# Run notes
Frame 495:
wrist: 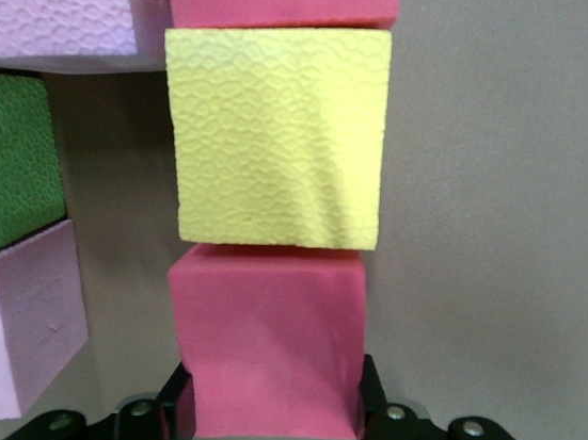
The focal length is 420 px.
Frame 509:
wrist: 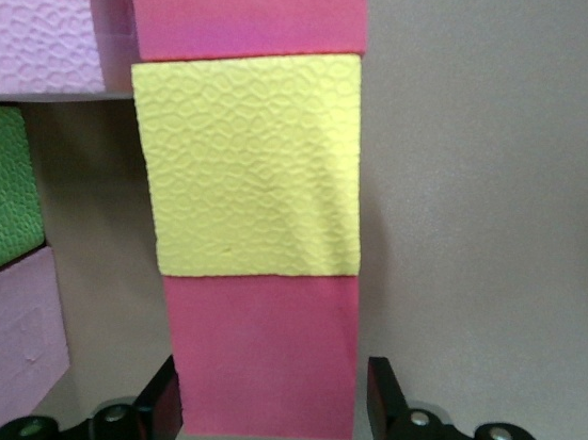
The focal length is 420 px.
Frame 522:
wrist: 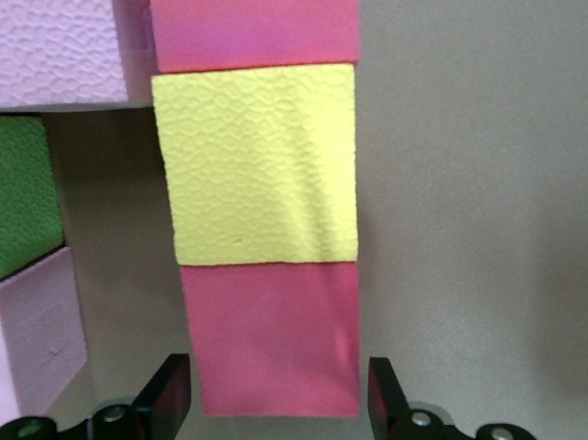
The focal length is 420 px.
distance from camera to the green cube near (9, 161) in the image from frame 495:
15 cm
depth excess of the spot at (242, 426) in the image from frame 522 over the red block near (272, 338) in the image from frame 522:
8 cm
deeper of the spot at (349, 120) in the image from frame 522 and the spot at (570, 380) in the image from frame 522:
the spot at (570, 380) in the image from frame 522
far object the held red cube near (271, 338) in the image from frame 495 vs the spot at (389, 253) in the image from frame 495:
the spot at (389, 253) in the image from frame 495
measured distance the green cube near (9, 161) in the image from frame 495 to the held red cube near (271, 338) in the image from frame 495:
12 cm
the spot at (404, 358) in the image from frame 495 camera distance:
20 cm
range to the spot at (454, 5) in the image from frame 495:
16 cm
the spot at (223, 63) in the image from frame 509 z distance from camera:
11 cm
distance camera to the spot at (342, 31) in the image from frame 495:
11 cm
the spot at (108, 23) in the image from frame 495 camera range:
11 cm
